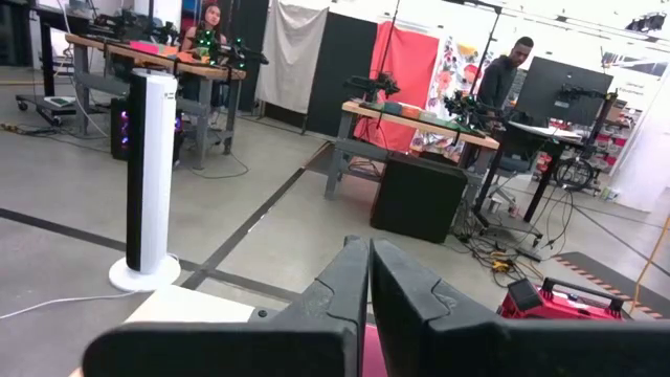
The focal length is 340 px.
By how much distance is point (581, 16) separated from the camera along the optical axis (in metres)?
4.18

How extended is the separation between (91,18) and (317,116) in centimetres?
278.6

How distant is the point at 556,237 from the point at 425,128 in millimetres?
1912

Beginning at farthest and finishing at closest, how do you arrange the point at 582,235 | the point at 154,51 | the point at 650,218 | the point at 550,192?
the point at 650,218 > the point at 550,192 > the point at 582,235 > the point at 154,51

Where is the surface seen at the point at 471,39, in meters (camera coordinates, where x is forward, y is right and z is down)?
(4.271, 1.695, -1.933)

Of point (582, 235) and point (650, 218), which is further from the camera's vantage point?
point (650, 218)

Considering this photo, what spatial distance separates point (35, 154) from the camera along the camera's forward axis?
2489 mm

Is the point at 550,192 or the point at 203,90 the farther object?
the point at 550,192

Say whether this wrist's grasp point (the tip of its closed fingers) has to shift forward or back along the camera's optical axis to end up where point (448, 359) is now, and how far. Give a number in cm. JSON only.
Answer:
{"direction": "back", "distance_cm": 6.1}

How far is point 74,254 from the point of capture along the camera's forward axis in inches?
62.77

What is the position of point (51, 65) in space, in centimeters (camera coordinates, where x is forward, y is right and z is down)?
(340.5, -290.6, -128.1)

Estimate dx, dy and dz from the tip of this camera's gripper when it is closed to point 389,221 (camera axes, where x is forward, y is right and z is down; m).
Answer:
(2.486, 0.387, 0.209)

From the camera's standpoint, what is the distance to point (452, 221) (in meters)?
2.80

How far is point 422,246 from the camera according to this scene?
2.51 m

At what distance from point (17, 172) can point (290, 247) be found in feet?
6.14

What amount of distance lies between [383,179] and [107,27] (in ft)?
9.05

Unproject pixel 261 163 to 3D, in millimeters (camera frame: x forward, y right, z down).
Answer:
(3392, -767, -277)

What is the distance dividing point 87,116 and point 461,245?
11.325ft

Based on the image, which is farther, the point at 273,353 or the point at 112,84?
the point at 112,84

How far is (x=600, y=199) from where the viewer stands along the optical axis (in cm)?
500.1

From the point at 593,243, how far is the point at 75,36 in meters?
5.05

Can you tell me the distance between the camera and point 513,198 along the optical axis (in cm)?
364.6

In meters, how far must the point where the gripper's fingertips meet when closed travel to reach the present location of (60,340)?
1.55

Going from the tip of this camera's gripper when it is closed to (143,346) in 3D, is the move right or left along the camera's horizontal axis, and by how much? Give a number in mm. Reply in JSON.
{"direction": "left", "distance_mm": 30}

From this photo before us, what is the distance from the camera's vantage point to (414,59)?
444.3 centimetres

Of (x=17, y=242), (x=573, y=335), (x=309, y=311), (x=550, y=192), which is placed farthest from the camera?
(x=550, y=192)

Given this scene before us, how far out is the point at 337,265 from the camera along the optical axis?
82mm
